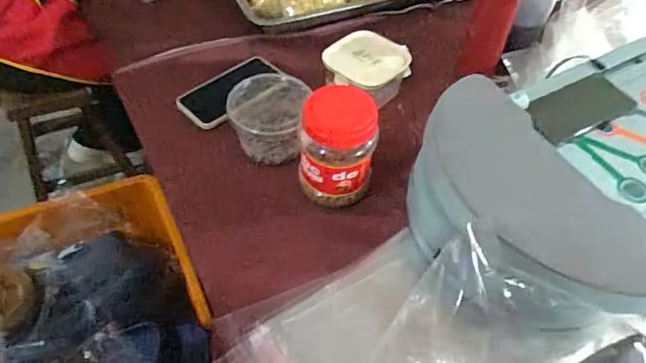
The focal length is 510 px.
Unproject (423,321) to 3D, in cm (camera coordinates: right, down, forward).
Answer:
(10.4, 14.5, 53.0)

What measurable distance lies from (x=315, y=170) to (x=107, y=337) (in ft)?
1.361

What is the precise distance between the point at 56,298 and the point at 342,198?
45.7 cm

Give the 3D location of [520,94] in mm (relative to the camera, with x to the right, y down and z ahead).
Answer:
(249, -109, 646)

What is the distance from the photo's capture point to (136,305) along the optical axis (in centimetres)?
80.0

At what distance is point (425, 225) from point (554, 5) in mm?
458

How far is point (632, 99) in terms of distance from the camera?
694 millimetres

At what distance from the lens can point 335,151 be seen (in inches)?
23.05

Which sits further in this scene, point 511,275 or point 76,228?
point 76,228

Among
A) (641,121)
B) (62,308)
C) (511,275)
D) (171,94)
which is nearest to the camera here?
(511,275)

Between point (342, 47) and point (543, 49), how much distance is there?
306 mm

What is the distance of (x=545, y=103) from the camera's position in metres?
0.677

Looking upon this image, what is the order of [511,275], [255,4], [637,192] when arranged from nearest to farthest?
[511,275] → [637,192] → [255,4]

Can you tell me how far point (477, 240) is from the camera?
0.517 meters

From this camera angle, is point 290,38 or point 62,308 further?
point 290,38

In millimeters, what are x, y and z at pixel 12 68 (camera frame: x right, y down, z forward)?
(-552, -201, 909)

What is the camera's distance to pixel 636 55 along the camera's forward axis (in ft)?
2.475

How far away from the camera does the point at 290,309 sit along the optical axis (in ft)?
1.823

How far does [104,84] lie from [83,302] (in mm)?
425

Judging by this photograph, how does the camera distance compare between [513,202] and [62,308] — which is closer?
[513,202]

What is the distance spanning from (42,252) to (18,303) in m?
0.084

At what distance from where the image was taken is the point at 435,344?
522mm

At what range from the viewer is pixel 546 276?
496 mm
